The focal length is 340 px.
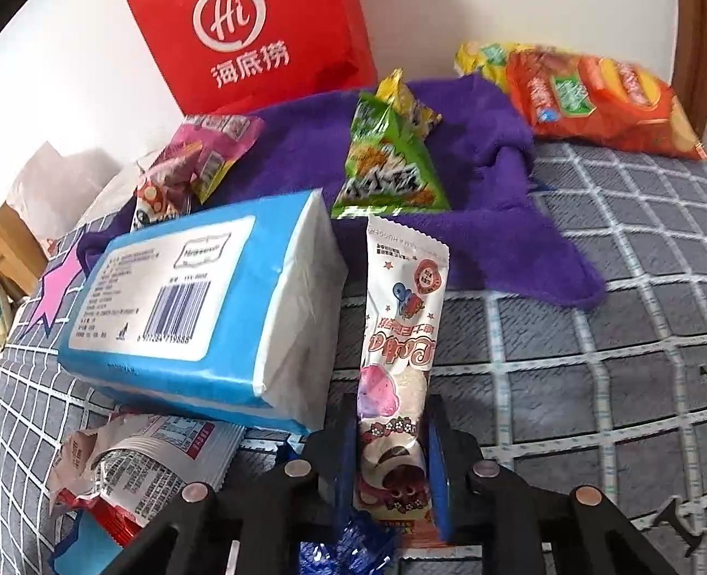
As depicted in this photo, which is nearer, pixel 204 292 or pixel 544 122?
pixel 204 292

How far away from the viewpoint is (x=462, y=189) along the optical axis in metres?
0.199

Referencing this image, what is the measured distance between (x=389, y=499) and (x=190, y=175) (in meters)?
0.267

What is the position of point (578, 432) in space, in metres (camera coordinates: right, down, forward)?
(0.085, 0.055, 0.100)

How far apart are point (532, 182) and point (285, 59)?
0.877ft

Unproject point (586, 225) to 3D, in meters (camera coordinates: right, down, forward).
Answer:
(0.133, -0.040, 0.161)

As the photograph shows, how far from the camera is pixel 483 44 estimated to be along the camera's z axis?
28.2 cm

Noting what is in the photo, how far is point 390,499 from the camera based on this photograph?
92 mm

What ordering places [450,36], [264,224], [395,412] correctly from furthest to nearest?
1. [450,36]
2. [264,224]
3. [395,412]

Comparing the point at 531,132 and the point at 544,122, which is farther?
the point at 544,122

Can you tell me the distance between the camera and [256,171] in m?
0.284

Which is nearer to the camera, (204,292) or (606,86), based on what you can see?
(204,292)

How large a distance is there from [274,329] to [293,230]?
1.56 inches

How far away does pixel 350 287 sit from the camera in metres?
0.174

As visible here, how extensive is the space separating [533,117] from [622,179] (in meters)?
0.082

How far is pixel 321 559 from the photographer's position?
8.3cm

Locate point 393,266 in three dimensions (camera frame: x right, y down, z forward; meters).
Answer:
(0.014, -0.007, 0.117)

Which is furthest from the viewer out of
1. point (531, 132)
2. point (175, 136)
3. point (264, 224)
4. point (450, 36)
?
point (450, 36)

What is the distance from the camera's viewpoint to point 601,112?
189 mm

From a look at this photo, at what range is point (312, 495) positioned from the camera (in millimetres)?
70

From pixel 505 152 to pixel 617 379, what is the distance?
0.133 m

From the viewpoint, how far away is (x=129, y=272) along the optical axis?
14.2cm

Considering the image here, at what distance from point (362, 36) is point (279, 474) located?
41.6 cm
